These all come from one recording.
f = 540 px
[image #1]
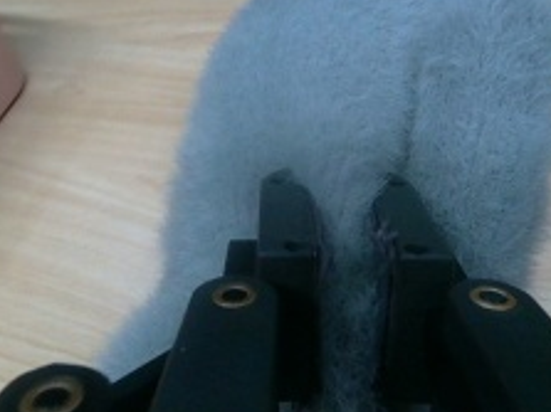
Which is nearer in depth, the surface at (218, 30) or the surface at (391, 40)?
surface at (391, 40)
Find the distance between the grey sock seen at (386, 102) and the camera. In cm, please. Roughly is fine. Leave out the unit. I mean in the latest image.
11
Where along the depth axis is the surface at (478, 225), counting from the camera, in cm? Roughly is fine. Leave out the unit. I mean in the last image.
10
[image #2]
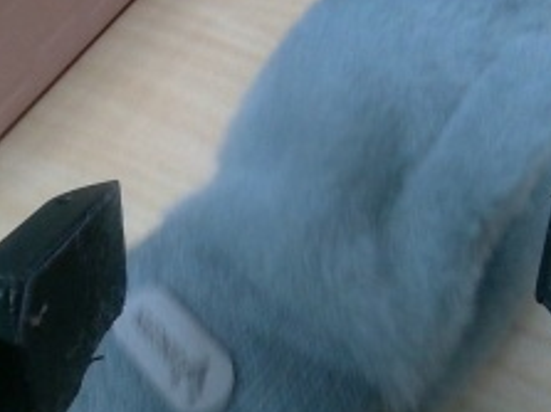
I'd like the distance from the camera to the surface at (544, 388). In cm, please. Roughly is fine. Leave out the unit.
16
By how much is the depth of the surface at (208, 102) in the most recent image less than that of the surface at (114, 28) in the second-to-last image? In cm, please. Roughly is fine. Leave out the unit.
11
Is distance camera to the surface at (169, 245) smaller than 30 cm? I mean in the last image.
yes
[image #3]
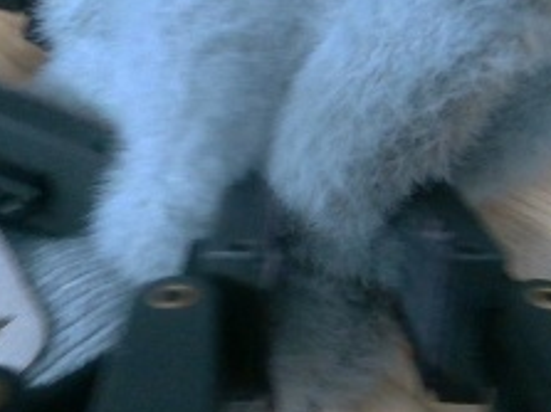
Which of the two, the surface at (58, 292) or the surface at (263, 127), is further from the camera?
surface at (58, 292)
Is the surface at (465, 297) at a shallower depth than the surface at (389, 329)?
yes
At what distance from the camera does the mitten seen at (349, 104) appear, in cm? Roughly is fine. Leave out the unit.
8
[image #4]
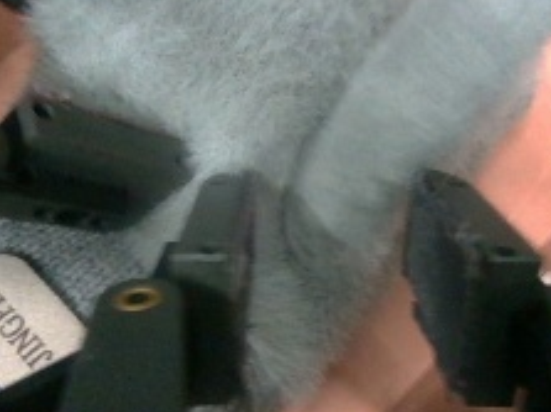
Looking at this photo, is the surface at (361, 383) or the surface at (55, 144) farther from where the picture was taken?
surface at (361, 383)
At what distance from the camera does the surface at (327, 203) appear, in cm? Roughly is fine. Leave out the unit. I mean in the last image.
11
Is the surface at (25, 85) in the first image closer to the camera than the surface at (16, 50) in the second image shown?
no
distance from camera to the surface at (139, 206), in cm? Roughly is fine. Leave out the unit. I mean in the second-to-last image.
11
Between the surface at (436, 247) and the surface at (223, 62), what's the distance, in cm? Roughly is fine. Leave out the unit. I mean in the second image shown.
18
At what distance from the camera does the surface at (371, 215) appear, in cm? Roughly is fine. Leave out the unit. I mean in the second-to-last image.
9
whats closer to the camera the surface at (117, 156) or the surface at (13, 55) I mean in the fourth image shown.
surface at (117, 156)
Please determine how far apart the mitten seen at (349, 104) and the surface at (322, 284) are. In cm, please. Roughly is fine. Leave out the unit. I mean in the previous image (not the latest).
3
